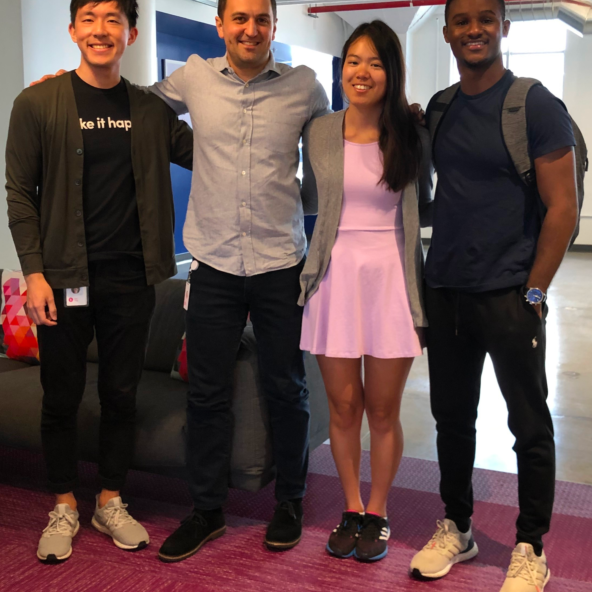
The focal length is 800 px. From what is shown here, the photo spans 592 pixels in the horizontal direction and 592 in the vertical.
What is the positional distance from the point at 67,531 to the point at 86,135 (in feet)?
4.15

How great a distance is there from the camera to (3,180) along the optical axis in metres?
6.03

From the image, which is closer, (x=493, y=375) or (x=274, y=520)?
(x=274, y=520)

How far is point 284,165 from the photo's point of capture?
2452mm

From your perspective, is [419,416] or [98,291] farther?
[419,416]

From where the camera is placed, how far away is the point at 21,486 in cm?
316

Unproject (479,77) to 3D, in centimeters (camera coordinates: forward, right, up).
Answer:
(220, 51, 60)

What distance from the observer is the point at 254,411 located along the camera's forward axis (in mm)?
2715

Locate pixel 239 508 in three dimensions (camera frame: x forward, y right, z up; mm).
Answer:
(2985, -209, -788)

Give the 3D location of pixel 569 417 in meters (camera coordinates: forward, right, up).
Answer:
(4.29, 1.46, -0.65)

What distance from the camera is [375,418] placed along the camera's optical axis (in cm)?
253

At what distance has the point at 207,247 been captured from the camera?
2.46 m

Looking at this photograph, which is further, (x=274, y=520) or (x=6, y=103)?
(x=6, y=103)

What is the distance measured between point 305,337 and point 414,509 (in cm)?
94

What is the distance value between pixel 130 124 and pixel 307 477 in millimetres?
1633

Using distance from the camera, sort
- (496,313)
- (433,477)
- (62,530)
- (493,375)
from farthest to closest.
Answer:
(493,375) → (433,477) → (62,530) → (496,313)

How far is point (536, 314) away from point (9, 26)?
4967 mm

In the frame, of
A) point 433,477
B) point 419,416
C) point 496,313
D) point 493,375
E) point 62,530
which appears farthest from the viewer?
point 493,375

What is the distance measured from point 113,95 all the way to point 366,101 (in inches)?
31.3

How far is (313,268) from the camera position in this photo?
2.43 meters

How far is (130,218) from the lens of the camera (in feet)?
8.21

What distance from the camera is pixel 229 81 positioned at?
95.6 inches

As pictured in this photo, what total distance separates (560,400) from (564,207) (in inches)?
108
